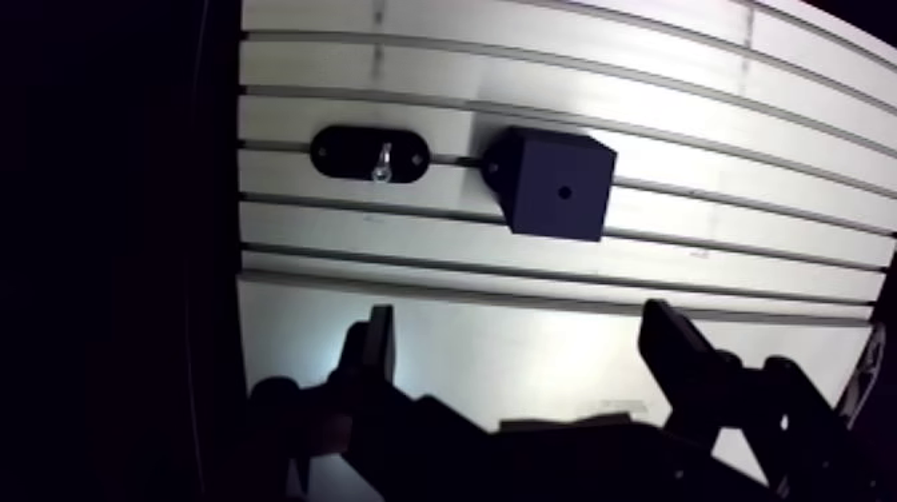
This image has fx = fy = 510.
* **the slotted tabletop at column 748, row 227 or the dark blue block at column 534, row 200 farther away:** the slotted tabletop
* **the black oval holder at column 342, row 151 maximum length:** 0.11 m
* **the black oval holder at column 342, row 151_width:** 0.05 m
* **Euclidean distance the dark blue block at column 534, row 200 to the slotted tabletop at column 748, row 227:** 0.27 m
